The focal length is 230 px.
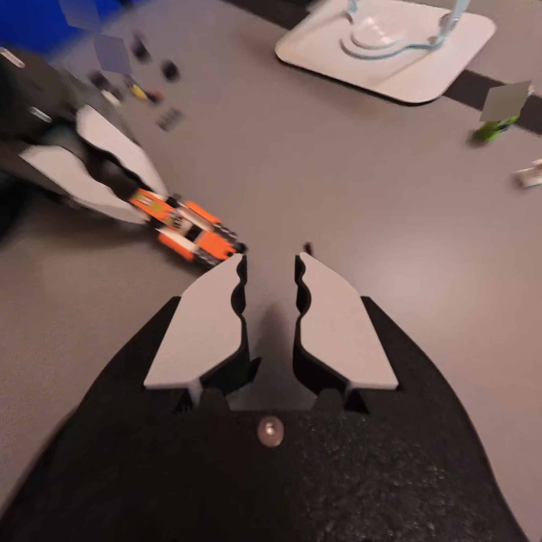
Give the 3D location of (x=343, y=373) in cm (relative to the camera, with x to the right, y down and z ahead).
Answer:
(2.1, 2.9, 6.5)

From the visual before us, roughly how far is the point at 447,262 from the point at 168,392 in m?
0.217

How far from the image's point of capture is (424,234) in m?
0.198

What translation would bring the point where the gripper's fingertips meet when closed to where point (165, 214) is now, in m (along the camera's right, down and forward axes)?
(-0.094, -0.043, 0.059)

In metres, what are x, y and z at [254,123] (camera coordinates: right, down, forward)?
(-0.020, -0.180, 0.278)

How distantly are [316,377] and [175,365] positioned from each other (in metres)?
0.042

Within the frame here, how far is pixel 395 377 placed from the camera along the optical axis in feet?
0.211

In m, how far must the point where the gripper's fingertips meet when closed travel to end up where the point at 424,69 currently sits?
0.303

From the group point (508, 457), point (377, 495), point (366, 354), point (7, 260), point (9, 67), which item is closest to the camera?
point (377, 495)

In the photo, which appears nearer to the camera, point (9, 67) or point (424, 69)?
point (9, 67)

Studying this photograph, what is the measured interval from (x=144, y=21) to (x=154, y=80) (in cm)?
19.3

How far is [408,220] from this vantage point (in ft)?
0.669

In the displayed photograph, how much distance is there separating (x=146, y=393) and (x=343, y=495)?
1.99 inches

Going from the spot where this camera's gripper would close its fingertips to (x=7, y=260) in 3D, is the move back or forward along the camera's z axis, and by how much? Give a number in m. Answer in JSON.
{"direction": "forward", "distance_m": 0.114}

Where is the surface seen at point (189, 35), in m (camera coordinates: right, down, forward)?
(-0.134, -0.389, 0.375)

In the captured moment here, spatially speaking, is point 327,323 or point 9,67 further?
point 9,67

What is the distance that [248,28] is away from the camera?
35.5 centimetres

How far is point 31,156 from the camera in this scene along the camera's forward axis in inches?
6.99

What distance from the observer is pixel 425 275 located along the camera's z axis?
0.186 m

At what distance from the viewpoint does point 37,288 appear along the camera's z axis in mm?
237

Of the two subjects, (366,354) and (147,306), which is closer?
(366,354)

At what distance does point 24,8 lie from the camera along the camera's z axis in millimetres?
376

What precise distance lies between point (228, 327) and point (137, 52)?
0.505 m

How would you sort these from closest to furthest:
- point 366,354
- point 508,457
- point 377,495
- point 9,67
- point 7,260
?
point 377,495 → point 366,354 → point 508,457 → point 9,67 → point 7,260

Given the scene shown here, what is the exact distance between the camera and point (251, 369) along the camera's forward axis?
0.179 m

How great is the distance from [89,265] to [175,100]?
0.831ft

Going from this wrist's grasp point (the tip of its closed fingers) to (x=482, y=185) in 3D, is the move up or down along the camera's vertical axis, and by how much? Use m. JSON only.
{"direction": "up", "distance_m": 0.068}
